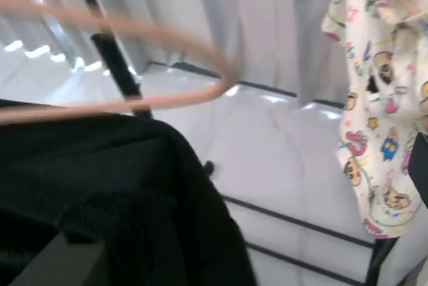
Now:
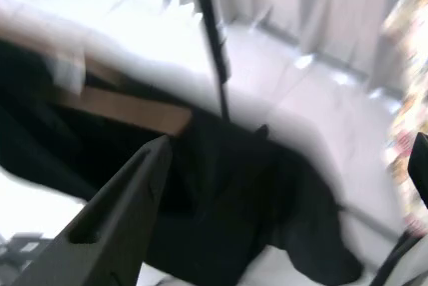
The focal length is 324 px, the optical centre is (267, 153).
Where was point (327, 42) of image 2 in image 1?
[248, 71]
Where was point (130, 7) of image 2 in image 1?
[28, 79]
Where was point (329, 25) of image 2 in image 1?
[246, 53]
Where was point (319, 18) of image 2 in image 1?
[235, 48]
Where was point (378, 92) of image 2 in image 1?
[310, 106]
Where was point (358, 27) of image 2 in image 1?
[274, 49]
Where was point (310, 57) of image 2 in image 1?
[235, 87]
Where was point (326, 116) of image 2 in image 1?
[267, 142]
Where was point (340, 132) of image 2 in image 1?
[285, 154]
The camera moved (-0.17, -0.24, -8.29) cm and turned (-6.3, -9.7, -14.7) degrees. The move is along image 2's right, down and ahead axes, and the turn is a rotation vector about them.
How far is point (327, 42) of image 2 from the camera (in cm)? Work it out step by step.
Same point in image 1: (248, 71)
Lens distortion: small
Corrected for the turn = (248, 71) rotated by (6.3, 9.7, 14.7) degrees = (330, 36)
Disparity in y = 36 - 42 = -6 px, too small to triangulate
Depth ≈ 161.2 cm
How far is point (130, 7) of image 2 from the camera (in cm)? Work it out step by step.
Same point in image 1: (28, 79)
Lens distortion: too large to triangulate
Depth ≈ 198.0 cm
